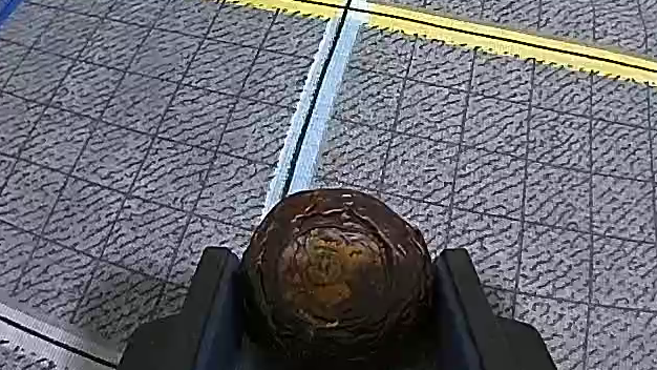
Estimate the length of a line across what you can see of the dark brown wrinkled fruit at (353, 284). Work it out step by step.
Actual span: about 3.2 cm
Edges: (248, 284), (430, 284)
Span in the image = 430 - 248 = 182 px
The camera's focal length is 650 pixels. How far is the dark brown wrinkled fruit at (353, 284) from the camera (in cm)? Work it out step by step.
Distance = focal length * actual span / span in the image = 650 * 3.2 / 182 = 11.4 cm
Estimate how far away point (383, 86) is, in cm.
16.0
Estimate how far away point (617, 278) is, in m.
0.126
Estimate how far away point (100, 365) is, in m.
0.115
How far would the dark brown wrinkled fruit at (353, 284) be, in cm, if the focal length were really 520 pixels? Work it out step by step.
Distance = focal length * actual span / span in the image = 520 * 3.2 / 182 = 9.1 cm
